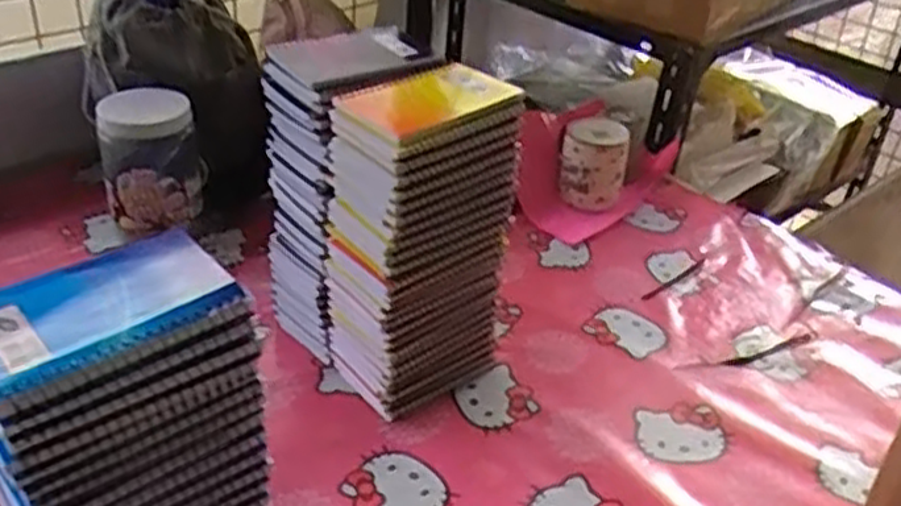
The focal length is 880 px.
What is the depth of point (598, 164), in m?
1.095
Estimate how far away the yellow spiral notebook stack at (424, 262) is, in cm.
76.5
